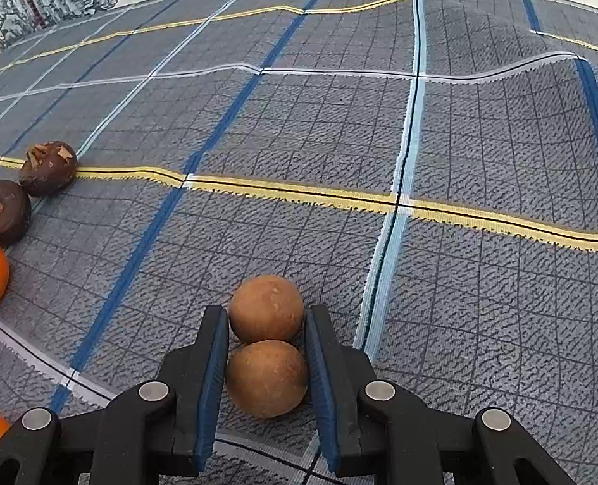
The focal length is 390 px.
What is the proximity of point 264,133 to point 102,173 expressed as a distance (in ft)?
0.33

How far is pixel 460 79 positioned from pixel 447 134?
0.06 m

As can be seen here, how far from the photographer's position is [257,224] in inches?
6.52

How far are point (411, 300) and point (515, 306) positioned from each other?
1.56 inches

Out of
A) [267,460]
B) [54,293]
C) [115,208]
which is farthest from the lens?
[115,208]

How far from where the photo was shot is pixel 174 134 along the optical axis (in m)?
0.22

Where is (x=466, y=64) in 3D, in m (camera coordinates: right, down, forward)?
(0.108, -0.108, 0.211)

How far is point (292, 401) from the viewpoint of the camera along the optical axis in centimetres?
10.3

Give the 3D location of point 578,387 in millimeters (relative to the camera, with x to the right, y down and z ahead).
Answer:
(96, 51, 101)

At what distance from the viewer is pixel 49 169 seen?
19.3 centimetres

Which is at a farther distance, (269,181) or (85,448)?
(269,181)

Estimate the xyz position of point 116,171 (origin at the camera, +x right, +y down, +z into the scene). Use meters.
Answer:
(-0.106, -0.041, 0.207)

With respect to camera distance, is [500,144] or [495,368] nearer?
[495,368]

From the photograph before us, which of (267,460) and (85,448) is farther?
(267,460)

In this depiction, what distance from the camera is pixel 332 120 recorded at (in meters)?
0.20

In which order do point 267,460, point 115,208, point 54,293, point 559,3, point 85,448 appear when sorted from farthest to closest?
point 559,3, point 115,208, point 54,293, point 267,460, point 85,448

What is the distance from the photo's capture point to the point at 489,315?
0.12 metres

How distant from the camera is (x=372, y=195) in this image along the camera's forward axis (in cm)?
16.5

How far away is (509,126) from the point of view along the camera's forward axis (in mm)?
176

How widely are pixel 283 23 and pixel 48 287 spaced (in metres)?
0.27

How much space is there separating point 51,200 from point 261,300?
6.74 inches

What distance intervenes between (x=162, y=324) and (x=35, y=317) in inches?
2.84

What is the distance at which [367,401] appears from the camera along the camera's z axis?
7.5cm
